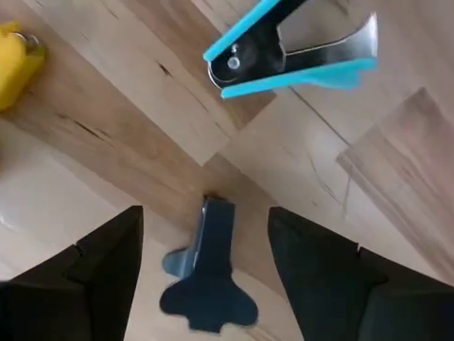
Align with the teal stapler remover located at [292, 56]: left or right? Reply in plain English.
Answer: Confirmed: right.
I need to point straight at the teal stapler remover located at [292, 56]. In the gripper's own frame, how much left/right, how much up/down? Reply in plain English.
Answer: It's 0.031 m right and 0.057 m up.
